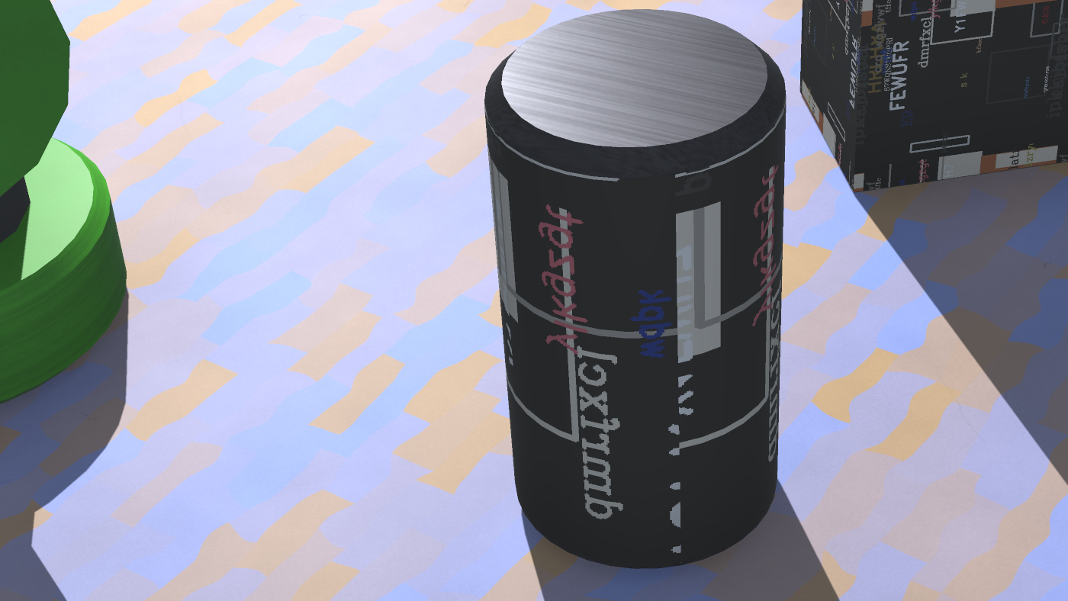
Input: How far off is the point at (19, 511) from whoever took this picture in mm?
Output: 526
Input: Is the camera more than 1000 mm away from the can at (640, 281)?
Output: No.
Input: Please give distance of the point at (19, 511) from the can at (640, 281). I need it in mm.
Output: 187
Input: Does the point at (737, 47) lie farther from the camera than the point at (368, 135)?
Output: No.
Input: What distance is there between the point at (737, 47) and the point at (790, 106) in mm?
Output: 211
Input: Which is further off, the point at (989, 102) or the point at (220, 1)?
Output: point at (220, 1)
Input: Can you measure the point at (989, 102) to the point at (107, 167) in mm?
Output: 276
